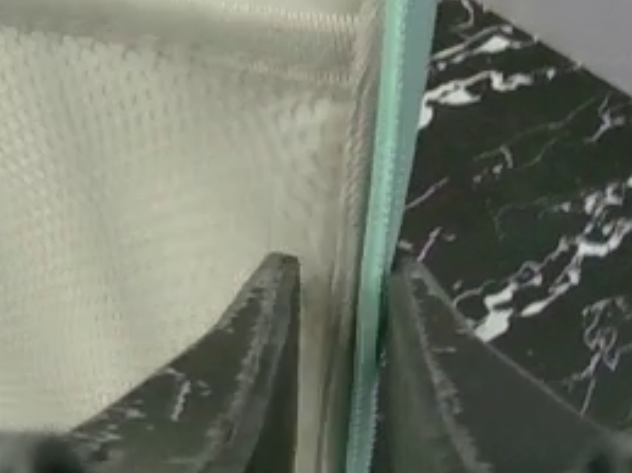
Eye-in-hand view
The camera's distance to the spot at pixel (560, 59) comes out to 56.8 cm.
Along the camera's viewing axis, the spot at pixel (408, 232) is 47.1 cm out.
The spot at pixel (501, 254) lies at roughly 45.3 cm from the camera.
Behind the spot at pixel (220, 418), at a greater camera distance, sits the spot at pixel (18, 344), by 15.7 cm.
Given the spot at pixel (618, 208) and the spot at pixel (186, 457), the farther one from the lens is the spot at pixel (618, 208).
